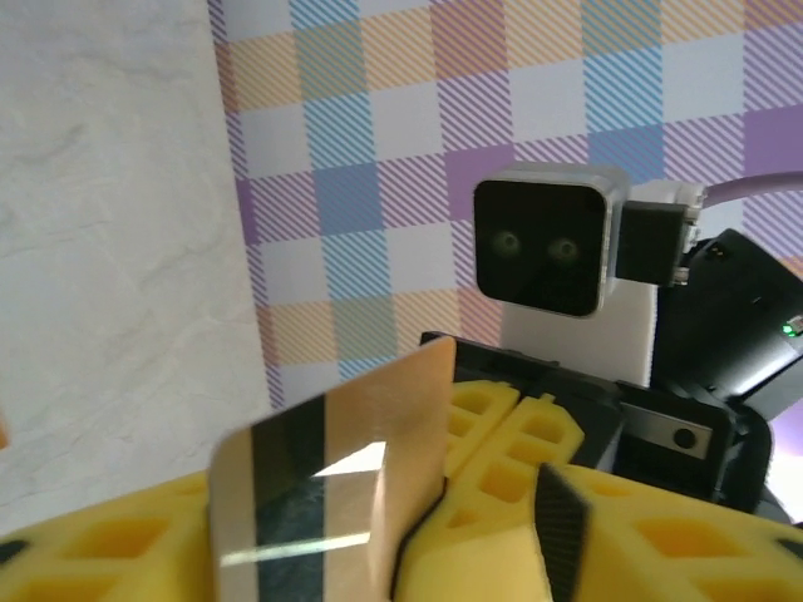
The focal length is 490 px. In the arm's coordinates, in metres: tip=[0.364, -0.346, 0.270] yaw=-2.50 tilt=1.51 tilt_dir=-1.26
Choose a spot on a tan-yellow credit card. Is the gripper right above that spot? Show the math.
Tan-yellow credit card: at (321, 485)
Going straight down, the gripper lands at: (398, 489)
Gap right in the picture ≈ -0.023 m
Gap up in the picture ≈ -0.009 m
Picture right, in the arm's axes = (cos(yaw), sin(yaw)) = (cos(-2.50), sin(-2.50)) = (-0.801, -0.598)
Picture up, in the arm's axes = (-sin(yaw), cos(yaw)) = (0.598, -0.801)
Move = gap right · picture right + gap up · picture up = -0.023 · (-0.801, -0.598) + (-0.009) · (0.598, -0.801) = (0.013, 0.021) m
New position = tip + move = (0.364, -0.346) + (0.013, 0.021) = (0.377, -0.325) m
Distance to move = √(0.013² + 0.021²) = 0.025 m
Lined up (within 0.02 m)? 0.025 ≥ 0.02, so no
